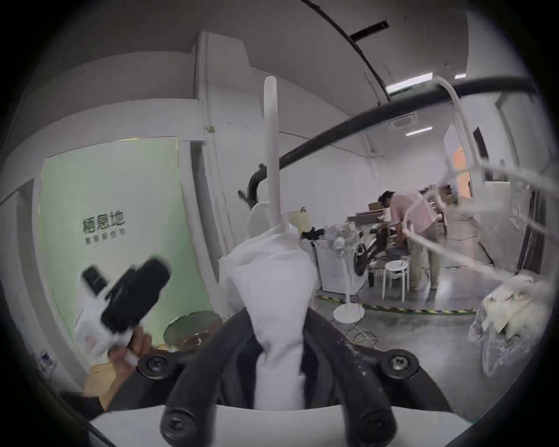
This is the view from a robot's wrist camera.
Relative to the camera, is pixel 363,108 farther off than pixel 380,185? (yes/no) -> no
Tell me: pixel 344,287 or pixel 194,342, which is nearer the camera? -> pixel 194,342
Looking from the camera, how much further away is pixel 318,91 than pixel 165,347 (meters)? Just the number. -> 3.73
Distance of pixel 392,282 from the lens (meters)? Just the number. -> 2.00
